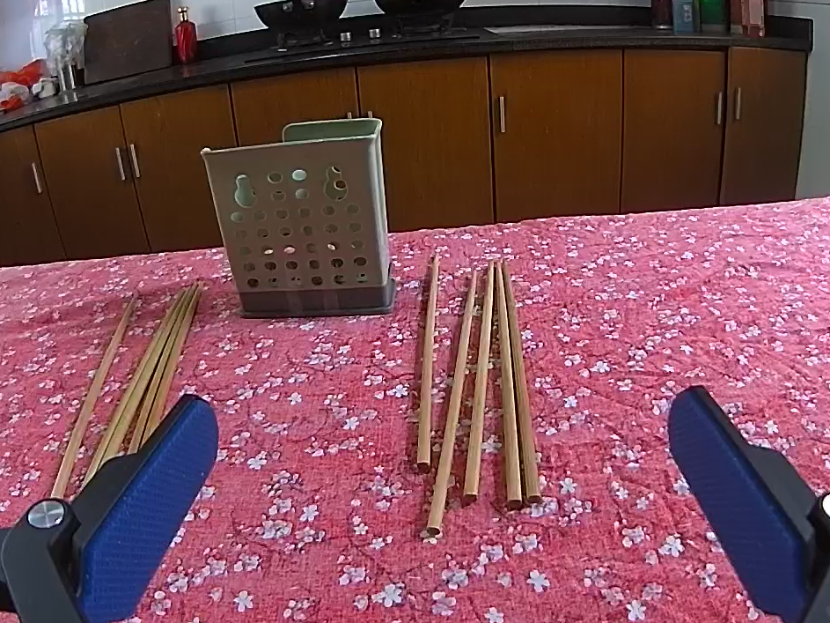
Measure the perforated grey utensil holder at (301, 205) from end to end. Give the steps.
True span ≈ 15.2 cm
Endpoints: (290, 124), (306, 315)
Span in pixels = sqrt((306 - 290)^2 + (315 - 124)^2) = 192 px
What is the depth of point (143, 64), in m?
1.800
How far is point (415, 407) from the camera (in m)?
0.313
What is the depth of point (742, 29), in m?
1.609
